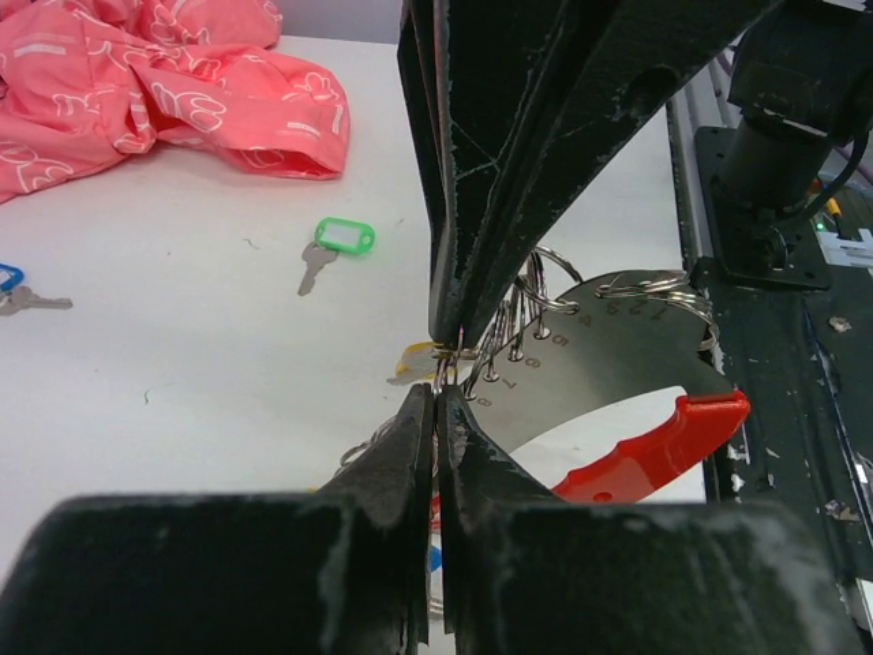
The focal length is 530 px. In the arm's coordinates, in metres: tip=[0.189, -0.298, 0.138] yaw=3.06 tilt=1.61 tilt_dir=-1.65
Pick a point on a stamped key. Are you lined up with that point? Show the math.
Stamped key: pixel (317, 255)
Going straight down, the gripper lands at: (436, 395)
Error right in the image ≈ -0.092 m
Error up in the image ≈ 0.203 m
Image right, in the arm's axes = (cos(yaw), sin(yaw)) = (cos(3.06), sin(3.06)) = (-0.997, 0.082)
Image up, in the arm's axes = (-sin(yaw), cos(yaw)) = (-0.082, -0.997)
Move = error right × image right + error up × image up = -0.092 × (-0.997, 0.082) + 0.203 × (-0.082, -0.997) = (0.075, -0.210) m
Target = tip + move = (0.189, -0.298) + (0.075, -0.210) = (0.264, -0.508) m
Length of the move = √(0.075² + (-0.210)²) = 0.223 m
Lined up (within 0.02 m)? 0.223 ≥ 0.02, so no
